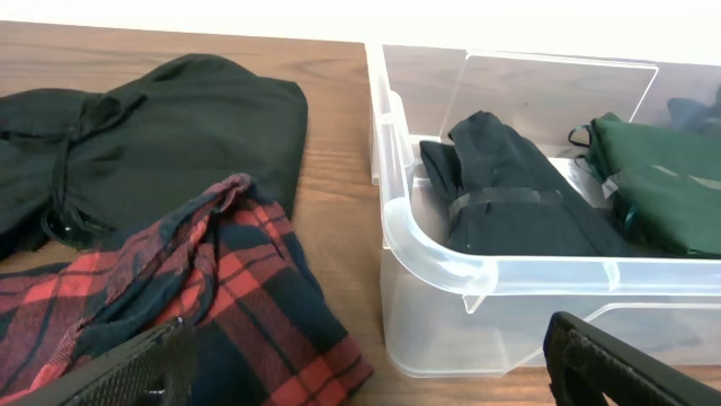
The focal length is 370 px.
Does reaching the green cloth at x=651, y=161 mean moving the hand left or right? Tell me briefly.
For the green cloth, it's right.
which way to nudge the arm for the red plaid shirt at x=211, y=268, left or right
Tell me briefly.
I'd say left.
How much does the wrist need to advance for the fingertips to be even with the green cloth? Tell me briefly.
Around 0.215 metres forward.
